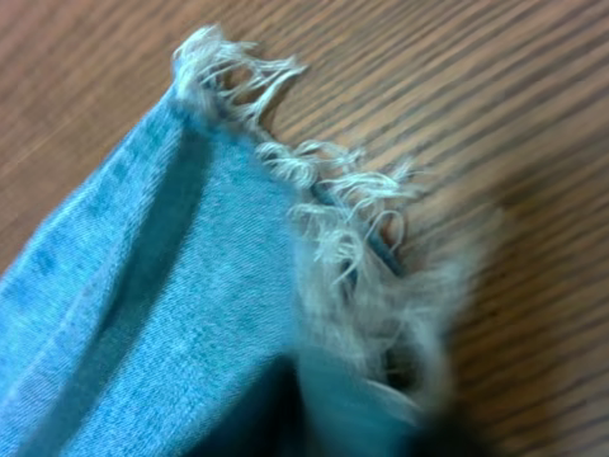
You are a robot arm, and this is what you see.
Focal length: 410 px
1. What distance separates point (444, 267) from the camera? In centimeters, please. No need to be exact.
It's about 10 cm away.
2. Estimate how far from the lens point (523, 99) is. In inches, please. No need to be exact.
4 in.
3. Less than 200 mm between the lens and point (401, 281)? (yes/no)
Yes.
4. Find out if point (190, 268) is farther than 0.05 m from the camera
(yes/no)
Yes.
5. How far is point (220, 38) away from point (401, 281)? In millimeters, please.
Close to 84 mm.
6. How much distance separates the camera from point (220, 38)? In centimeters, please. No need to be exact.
It's 12 cm away.
